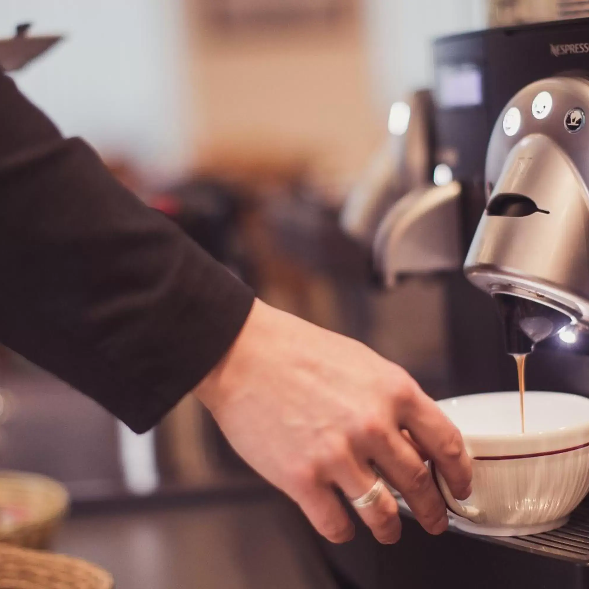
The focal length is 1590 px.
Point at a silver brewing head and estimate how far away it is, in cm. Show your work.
Pixel: (565, 207)
Opposite edges: (562, 320), (565, 77)
Apparent span = sqrt((565 - 562)**2 + (320 - 77)**2) = 243 px
Physical span ~ 14.5 cm
Distance = focal length * physical span / apparent span = 1590 * 14.5 / 243 = 94.9 cm
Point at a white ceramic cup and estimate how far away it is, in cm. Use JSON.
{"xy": [524, 460], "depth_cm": 90.0}
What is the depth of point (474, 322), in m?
1.113
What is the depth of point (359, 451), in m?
0.855
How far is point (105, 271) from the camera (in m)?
0.854
